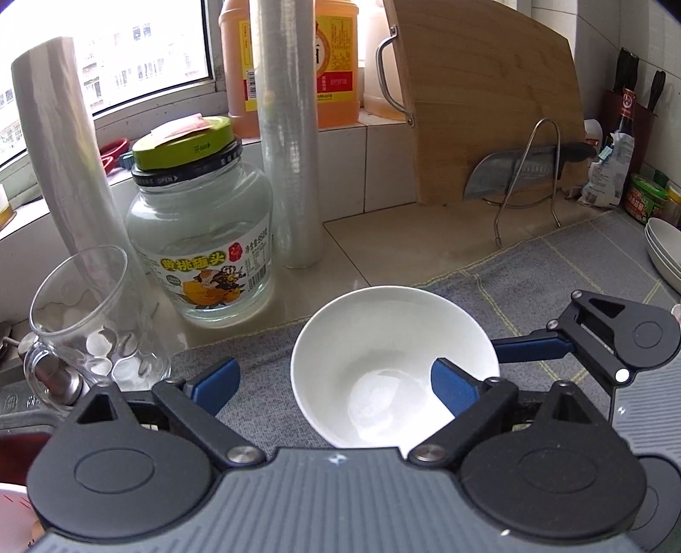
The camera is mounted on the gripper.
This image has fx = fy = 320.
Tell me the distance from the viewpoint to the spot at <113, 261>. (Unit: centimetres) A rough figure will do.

17

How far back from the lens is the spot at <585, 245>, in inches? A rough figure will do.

13

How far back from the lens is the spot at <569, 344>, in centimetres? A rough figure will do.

14

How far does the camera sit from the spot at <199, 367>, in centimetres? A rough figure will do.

21

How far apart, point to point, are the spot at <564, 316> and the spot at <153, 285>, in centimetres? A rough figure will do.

34

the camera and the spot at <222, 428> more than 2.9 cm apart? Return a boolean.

true

